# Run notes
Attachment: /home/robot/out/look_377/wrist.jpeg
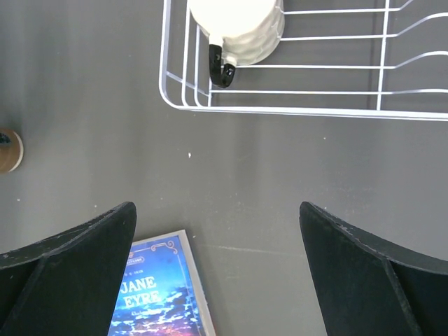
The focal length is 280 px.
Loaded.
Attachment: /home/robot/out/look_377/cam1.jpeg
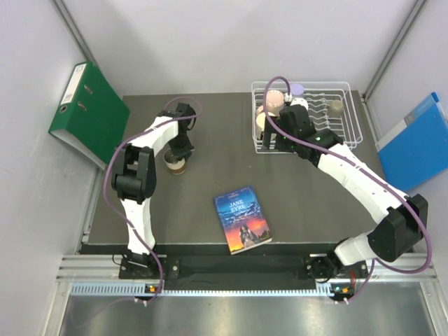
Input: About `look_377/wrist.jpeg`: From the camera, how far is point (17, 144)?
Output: roughly 15.5 inches
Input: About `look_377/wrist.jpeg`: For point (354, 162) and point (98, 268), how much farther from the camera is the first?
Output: roughly 8.4 inches
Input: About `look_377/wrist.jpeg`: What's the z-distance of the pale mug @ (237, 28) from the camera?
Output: roughly 9.4 inches
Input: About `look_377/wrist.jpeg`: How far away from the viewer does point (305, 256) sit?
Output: roughly 13.2 inches
